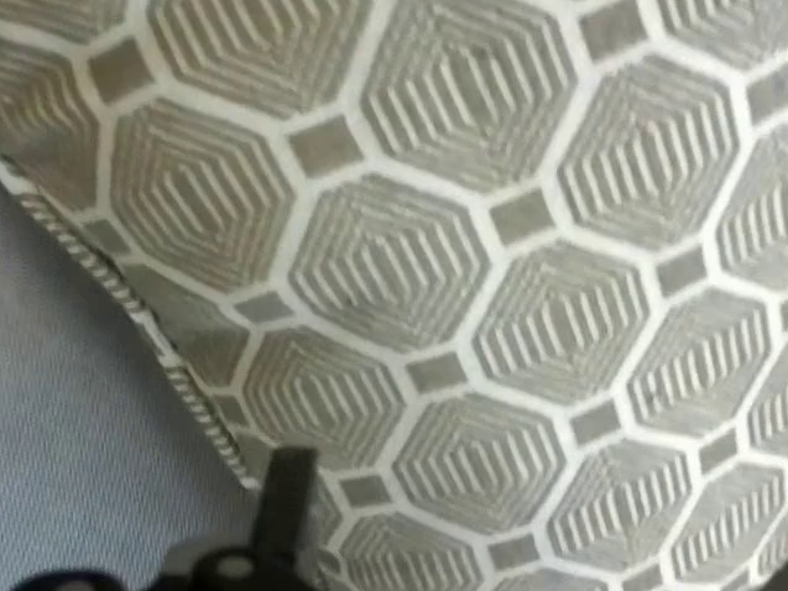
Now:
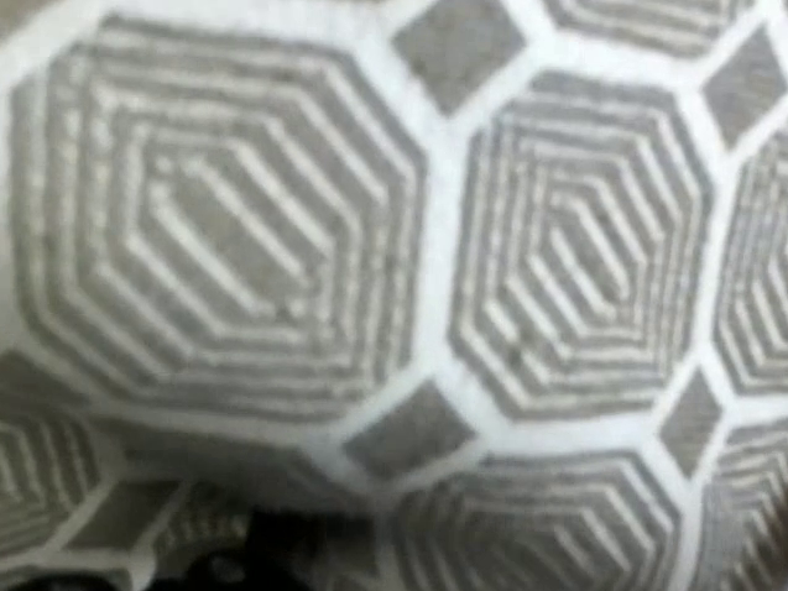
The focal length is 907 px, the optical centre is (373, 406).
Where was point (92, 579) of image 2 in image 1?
on the gripper
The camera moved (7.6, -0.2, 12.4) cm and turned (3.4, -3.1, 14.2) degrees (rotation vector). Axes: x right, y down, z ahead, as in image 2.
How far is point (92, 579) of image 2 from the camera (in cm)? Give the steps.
Match in image 1: it moves with the camera, so can't triangulate
Estimated depth ≈ 11.0 cm
